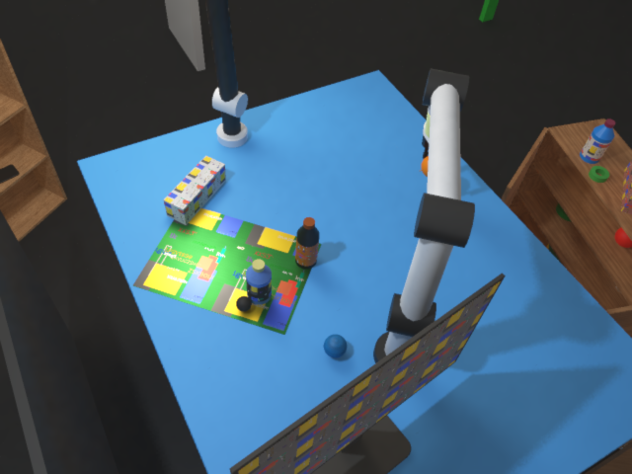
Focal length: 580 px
From the lens, the monitor at 370,405 is about 3.5 ft away.
From the lens, point 447,165 is about 3.7 ft away.
From the lens, point 170,200 is about 5.2 ft away.
From the lens, the box at 195,190 is about 5.3 ft away.
From the lens, the bottle at 259,282 is about 4.6 ft away.
From the lens, point 354,452 is about 4.2 ft away.
